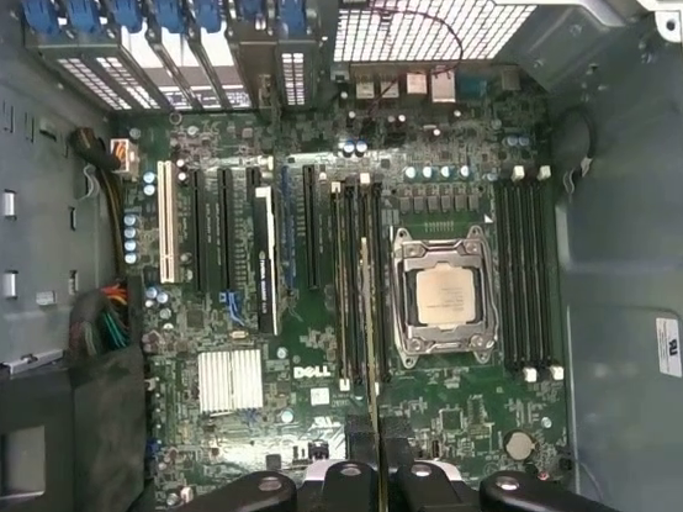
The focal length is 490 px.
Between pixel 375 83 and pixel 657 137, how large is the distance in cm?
18.6

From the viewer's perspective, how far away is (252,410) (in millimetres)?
353

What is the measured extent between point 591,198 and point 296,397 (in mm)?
250

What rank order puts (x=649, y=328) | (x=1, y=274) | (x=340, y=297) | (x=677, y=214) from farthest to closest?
(x=340, y=297), (x=649, y=328), (x=677, y=214), (x=1, y=274)

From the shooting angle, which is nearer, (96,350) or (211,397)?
(96,350)

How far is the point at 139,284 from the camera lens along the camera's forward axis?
13.52 inches

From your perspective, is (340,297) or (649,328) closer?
(649,328)

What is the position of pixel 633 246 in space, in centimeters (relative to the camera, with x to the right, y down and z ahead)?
(17.4, -0.6, 28.7)

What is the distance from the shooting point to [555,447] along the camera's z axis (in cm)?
36.5

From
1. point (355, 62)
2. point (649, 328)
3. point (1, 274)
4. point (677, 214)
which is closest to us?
point (1, 274)

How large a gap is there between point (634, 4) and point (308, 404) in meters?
0.309

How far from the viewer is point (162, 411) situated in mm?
349

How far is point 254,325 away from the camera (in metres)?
0.362

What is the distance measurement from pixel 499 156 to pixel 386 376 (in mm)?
187

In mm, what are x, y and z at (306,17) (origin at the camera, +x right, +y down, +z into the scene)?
(-18, -121, 247)

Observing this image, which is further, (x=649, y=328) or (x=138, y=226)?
(x=138, y=226)

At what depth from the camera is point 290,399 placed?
14.00 inches

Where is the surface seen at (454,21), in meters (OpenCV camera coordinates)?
(0.065, -0.135, 0.278)

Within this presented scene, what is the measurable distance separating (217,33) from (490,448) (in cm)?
33.1

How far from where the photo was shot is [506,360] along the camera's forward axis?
36.3 centimetres

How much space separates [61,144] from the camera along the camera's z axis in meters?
0.283

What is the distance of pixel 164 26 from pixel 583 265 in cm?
30.5

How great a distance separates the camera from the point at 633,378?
0.291 meters
